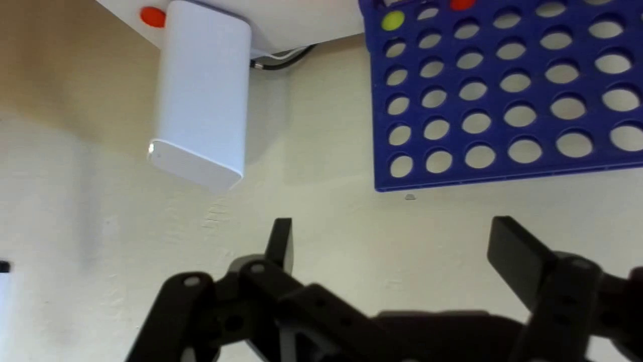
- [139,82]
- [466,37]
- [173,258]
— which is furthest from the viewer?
[139,82]

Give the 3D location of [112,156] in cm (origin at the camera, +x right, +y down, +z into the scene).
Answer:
(-38.4, -4.8, 66.8)

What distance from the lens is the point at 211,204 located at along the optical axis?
1.883ft

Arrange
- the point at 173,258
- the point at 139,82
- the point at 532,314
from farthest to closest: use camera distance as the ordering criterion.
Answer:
the point at 139,82 > the point at 173,258 > the point at 532,314

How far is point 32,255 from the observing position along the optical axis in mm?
678

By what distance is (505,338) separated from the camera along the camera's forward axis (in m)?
0.088

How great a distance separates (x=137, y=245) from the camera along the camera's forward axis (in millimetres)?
606

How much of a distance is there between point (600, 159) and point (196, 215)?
51.1cm

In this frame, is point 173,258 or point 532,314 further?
point 173,258

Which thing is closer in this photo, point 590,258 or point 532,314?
point 532,314

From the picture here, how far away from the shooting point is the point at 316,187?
522 mm

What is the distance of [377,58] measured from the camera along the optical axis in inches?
15.39

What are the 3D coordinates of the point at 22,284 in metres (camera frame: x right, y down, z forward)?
(-0.547, 0.184, 0.671)

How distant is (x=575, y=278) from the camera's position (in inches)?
4.26

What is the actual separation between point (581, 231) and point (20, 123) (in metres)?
0.997

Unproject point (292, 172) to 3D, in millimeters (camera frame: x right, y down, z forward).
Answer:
(-47, -15, 539)

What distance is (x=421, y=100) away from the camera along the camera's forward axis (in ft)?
1.173

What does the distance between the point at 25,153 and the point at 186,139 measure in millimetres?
552

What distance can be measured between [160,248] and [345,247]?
0.307 metres

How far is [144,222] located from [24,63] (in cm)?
51.0

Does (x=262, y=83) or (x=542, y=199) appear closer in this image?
(x=542, y=199)

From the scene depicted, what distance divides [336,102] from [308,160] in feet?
0.309

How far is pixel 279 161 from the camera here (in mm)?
550
